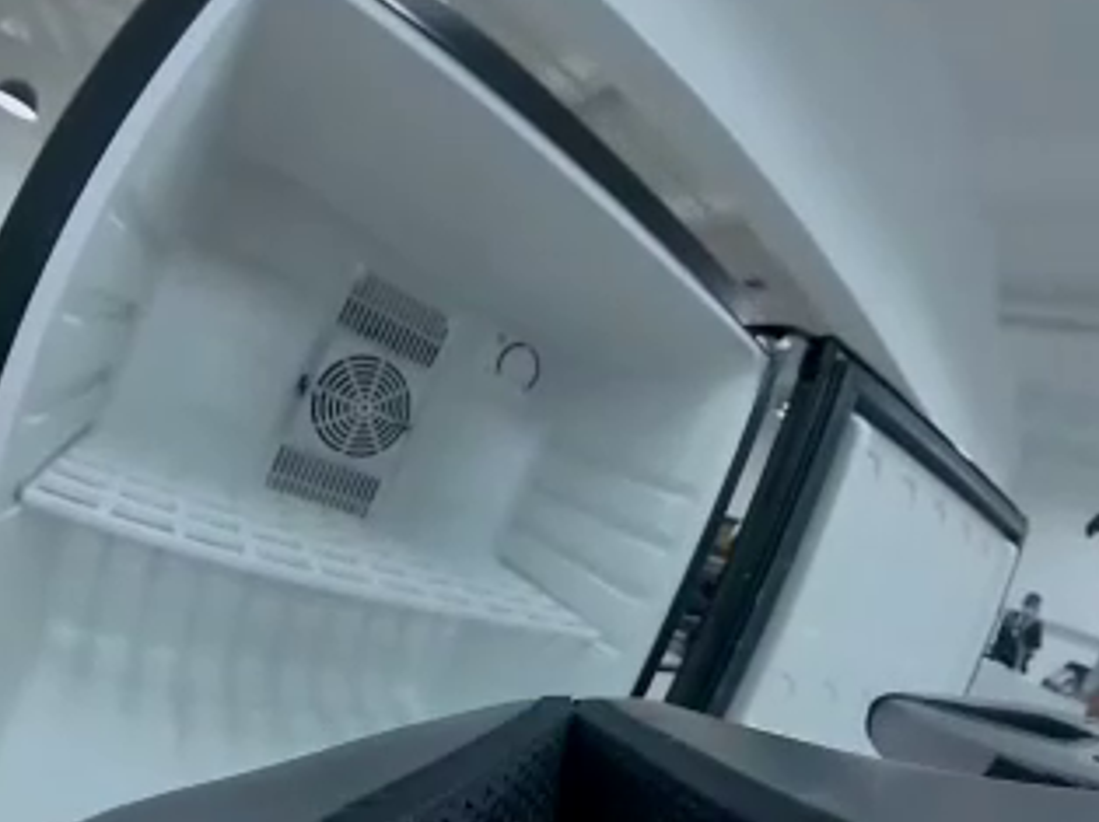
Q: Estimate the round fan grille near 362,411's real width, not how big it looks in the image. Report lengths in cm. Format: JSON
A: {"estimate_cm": 8}
